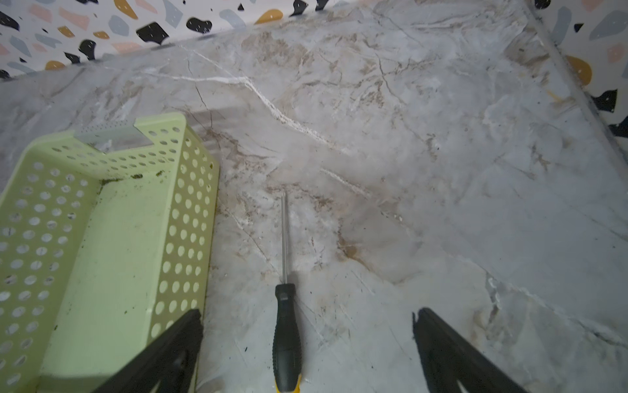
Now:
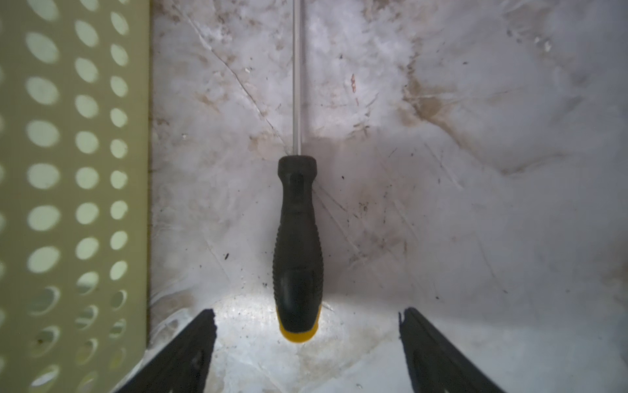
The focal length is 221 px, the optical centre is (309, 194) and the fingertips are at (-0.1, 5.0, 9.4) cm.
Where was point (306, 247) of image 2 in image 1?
[292, 336]
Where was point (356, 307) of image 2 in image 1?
[325, 379]
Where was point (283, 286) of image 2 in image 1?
[279, 363]
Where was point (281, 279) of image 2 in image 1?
[278, 357]
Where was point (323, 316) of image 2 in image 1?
[304, 387]
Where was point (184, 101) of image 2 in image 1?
[227, 256]
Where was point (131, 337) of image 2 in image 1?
out of view
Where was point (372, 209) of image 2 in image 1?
[328, 310]
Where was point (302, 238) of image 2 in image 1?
[288, 330]
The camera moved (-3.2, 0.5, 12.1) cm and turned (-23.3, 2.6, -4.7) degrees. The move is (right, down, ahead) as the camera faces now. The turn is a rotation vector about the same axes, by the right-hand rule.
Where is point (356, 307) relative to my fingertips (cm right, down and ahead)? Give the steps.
Match in image 1: (325, 379)
Lens distortion: small
Without the rotation = (325, 379) rotated by (23.3, -2.6, 4.7) degrees = (304, 260)
Disparity in x = 304 - 356 = -52 px
Pixels from centre = 304 - 309 = -5 px
Depth = (focal length · move right - pixels from centre · move ahead) / disparity = (221 · (-3.2) - (-5) · 12.1) / (-52) = (-707.2 - (-60.5)) / (-52) = -646.7 / (-52) = 12.4 cm
Right of the camera ≈ 2.6 cm
Down from the camera ≈ 6.0 cm
Offset = (right, down, depth) - fingertips = (2.6, 6.0, 12.4) - (-0.1, 5.0, 9.4) = (2.7, 1.0, 3.0) cm
If I closed now, would that point be between the fingertips? no
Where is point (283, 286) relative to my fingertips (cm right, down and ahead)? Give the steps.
Match in image 1: (279, 363)
Lens distortion: small, but non-square pixels can throw off triangulation
Estimated depth ≈ 10.2 cm
Right of the camera ≈ -1.2 cm
Down from the camera ≈ 4.0 cm
Offset = (right, down, depth) - fingertips = (-1.2, 4.0, 10.2) - (-0.1, 5.0, 9.4) = (-1.1, -1.0, 0.8) cm
If I closed now, would that point be between the fingertips? maybe
